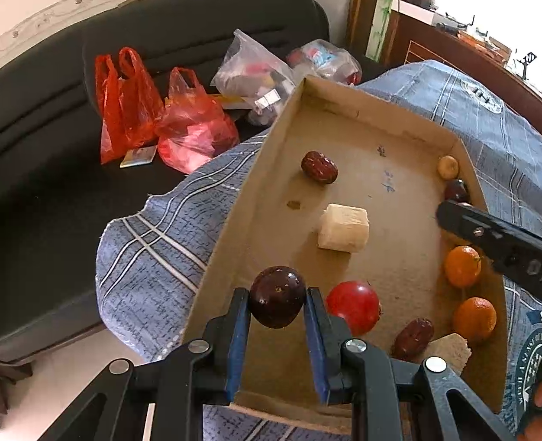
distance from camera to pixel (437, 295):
17.1 centimetres.
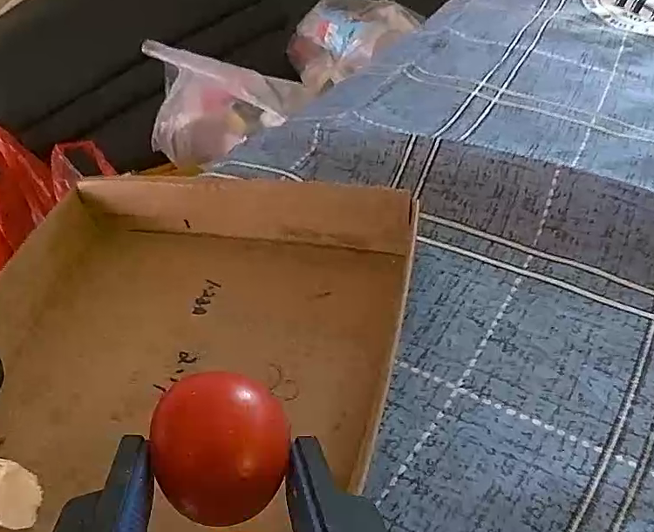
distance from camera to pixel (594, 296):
22.7 centimetres.
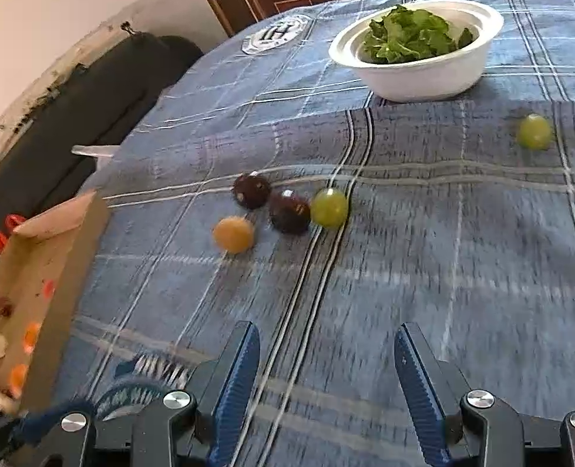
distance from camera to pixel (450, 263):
17.1 centimetres.
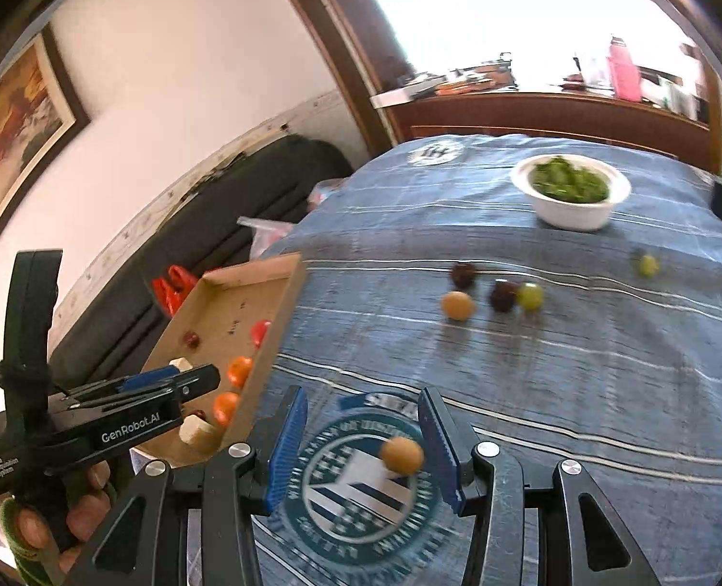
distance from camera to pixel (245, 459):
6.8 centimetres.
